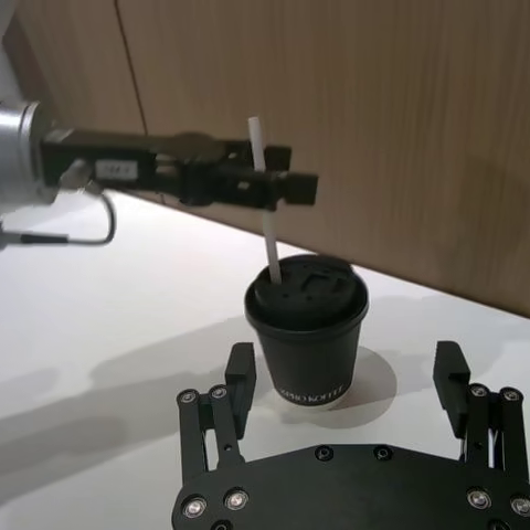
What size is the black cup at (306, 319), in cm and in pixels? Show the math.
Actual size ≈ 11.6 cm
Edge pixels: (306, 255), (306, 405)
Size in pixels = 405 - 255 = 150 px
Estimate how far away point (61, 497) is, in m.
0.282
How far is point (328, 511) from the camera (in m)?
0.101
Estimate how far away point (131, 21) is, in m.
0.575
